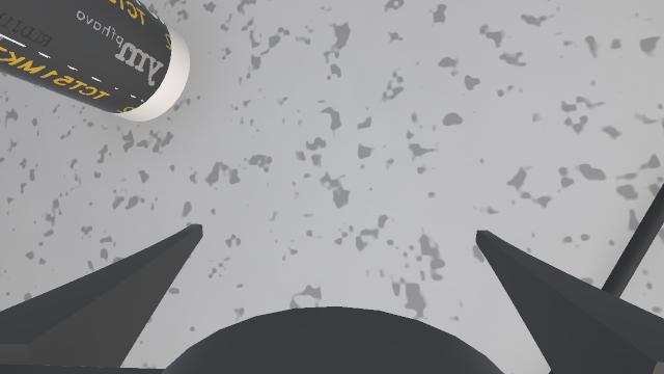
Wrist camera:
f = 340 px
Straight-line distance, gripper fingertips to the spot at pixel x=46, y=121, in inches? 8 in
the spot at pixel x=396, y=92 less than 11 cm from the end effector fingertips Yep
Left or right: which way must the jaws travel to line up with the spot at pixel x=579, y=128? Right
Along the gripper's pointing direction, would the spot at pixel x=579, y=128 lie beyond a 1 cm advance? Yep
